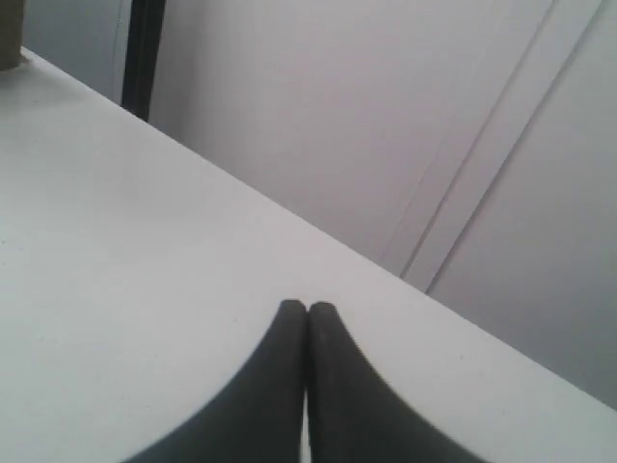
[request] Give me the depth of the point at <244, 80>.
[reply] About 115.6 centimeters
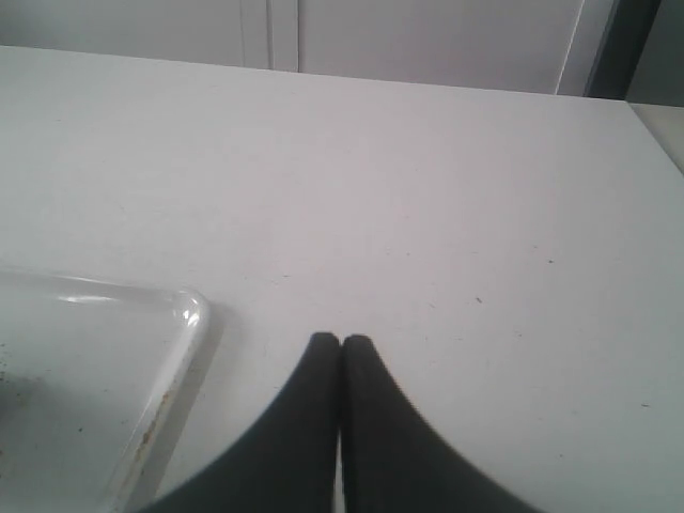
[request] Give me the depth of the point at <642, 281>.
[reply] About 39.5 centimeters
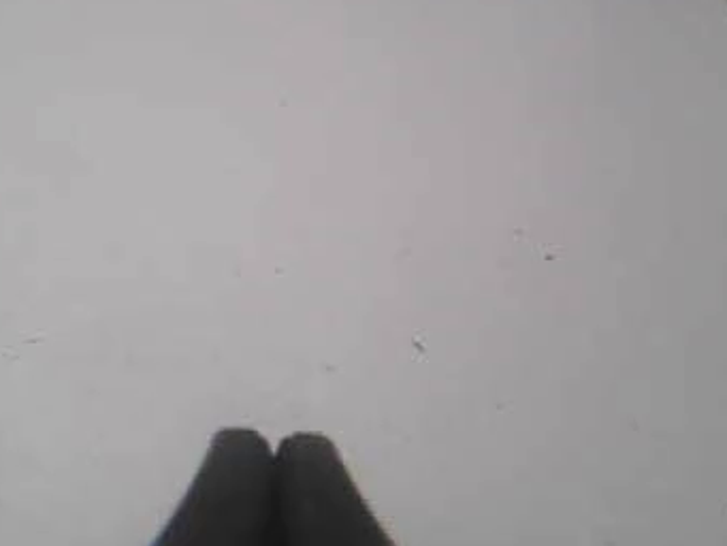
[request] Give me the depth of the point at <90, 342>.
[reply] About 36.8 centimeters
